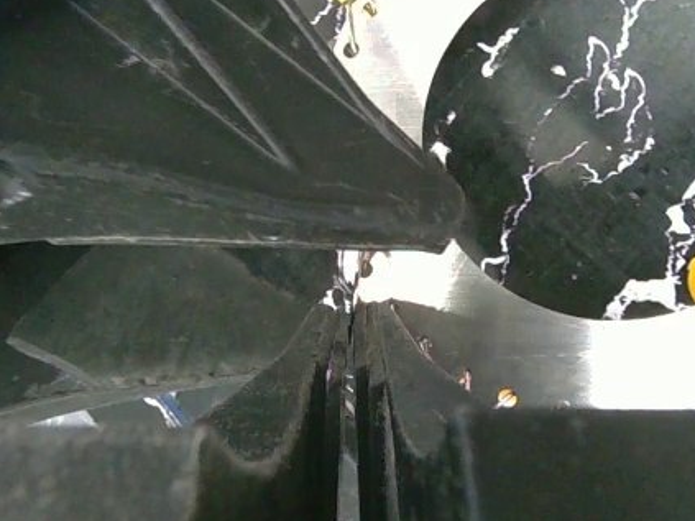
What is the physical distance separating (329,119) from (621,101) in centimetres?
9.5

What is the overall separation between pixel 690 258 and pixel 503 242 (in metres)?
0.052

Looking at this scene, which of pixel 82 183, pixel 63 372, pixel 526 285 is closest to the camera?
pixel 82 183

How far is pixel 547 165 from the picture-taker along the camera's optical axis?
183 mm

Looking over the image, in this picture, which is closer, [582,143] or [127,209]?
[127,209]

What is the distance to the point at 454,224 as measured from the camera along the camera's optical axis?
0.118 m

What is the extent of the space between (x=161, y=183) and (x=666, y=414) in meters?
0.071

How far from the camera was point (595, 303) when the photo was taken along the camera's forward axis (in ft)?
0.604

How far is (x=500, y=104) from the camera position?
18.7cm

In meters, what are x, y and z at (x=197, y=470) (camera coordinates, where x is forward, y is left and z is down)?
(0.038, 0.009, 0.012)

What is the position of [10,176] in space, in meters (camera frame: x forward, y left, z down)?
(0.076, 0.040, -0.010)

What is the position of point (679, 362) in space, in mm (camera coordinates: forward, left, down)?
(159, -83, 25)

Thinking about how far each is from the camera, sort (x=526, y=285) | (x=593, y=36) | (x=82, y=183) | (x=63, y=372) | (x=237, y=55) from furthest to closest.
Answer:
(x=526, y=285) → (x=593, y=36) → (x=63, y=372) → (x=237, y=55) → (x=82, y=183)

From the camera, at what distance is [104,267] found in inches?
6.25

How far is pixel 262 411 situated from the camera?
0.085 m

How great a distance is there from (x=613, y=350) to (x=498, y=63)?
8.6 centimetres

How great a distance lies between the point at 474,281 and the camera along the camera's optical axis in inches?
6.79

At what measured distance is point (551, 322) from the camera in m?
0.172

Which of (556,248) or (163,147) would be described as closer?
(163,147)

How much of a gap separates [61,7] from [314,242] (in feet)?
0.179

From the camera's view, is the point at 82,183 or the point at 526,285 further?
the point at 526,285

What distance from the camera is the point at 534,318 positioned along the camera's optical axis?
0.568 feet
